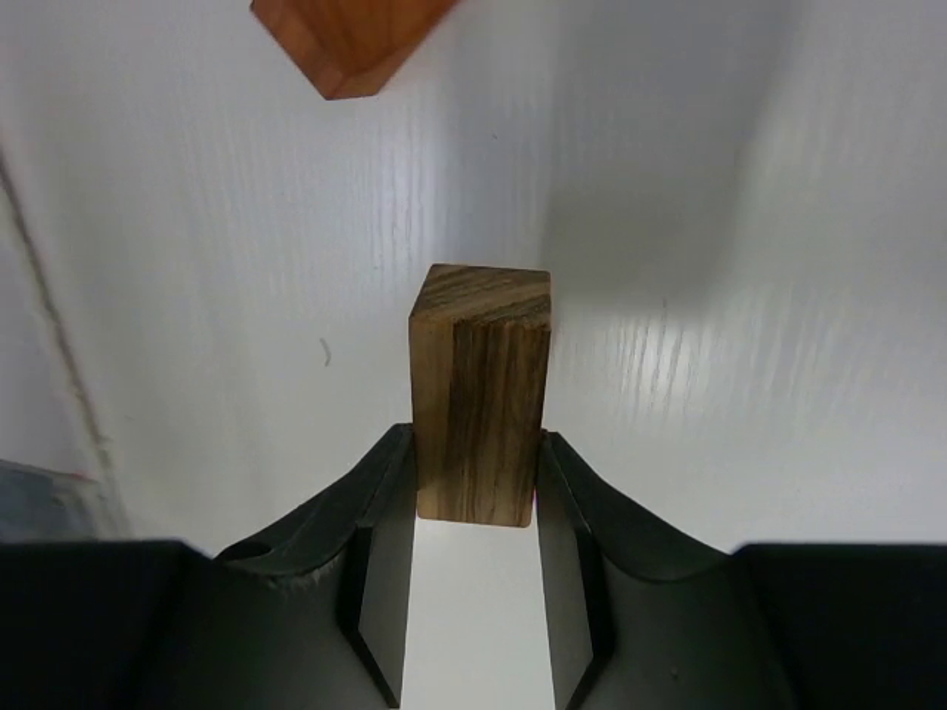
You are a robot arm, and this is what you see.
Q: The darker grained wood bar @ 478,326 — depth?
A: Roughly 0.119 metres from the viewpoint.
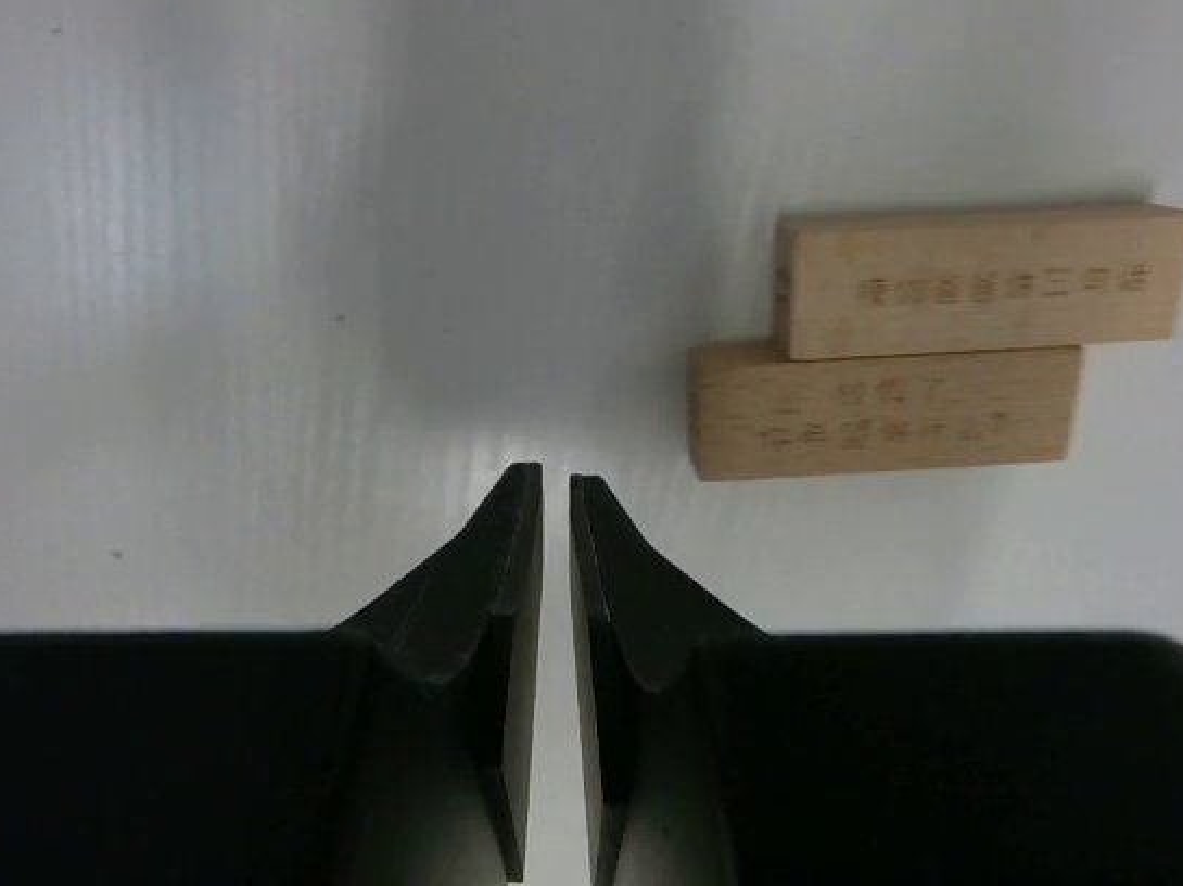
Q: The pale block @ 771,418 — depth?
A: Roughly 0.164 metres from the viewpoint.
